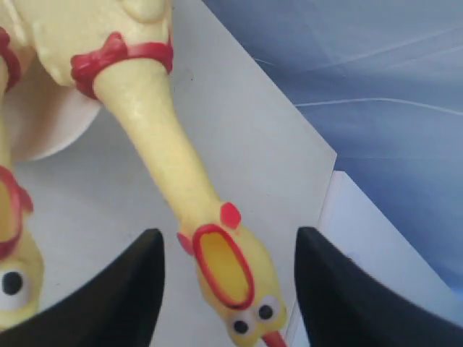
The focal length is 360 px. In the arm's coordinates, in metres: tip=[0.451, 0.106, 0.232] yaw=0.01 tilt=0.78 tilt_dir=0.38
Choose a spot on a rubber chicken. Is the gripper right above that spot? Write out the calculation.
Rubber chicken: at (106, 48)
Spot straight below the gripper: (19, 170)
Error right in the picture ≈ -0.007 m, after correcting for the viewing angle (in raw pixels, the point is right of the landing spot)
Error up in the picture ≈ 0.076 m
Picture right, in the arm's axes = (cos(yaw), sin(yaw)) = (cos(0.01), sin(0.01)) = (1.000, 0.010)
Picture up, in the arm's axes = (-sin(yaw), cos(yaw)) = (-0.010, 1.000)
Move = error right × picture right + error up × picture up = -0.007 × (1.000, 0.010) + 0.076 × (-0.010, 1.000) = (-0.008, 0.076) m
Target = tip + move = (0.451, 0.106) + (-0.008, 0.076) = (0.443, 0.182) m
Distance to move = √((-0.008)² + 0.076²) = 0.076 m
Lined up (within 0.02 m)? 0.076 ≥ 0.02, so no
